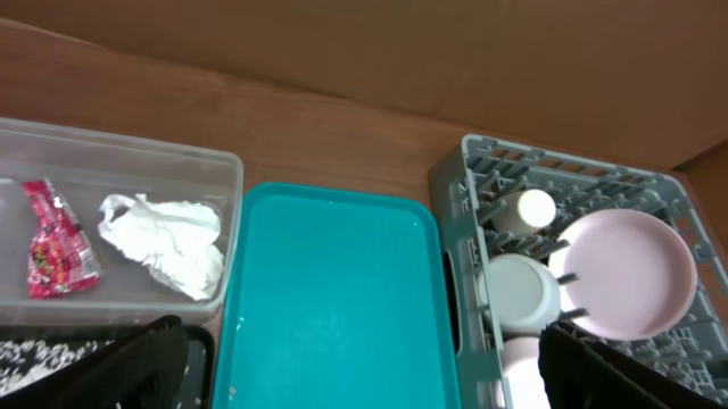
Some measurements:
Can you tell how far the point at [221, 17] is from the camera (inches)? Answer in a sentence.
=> From the lens, the point at [221, 17] is about 21.1 in away.
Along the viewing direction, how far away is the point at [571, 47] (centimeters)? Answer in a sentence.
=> Seen from the camera, the point at [571, 47] lies at a depth of 58.3 cm.
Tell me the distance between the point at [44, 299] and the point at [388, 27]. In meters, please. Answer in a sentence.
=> The 3D distance between the point at [44, 299] and the point at [388, 27] comes to 0.543 m.
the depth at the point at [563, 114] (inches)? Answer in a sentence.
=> The point at [563, 114] has a depth from the camera of 28.5 in.
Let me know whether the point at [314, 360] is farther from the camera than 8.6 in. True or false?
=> true
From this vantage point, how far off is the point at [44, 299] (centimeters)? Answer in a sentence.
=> Relative to the camera, the point at [44, 299] sits at a depth of 37.8 cm.
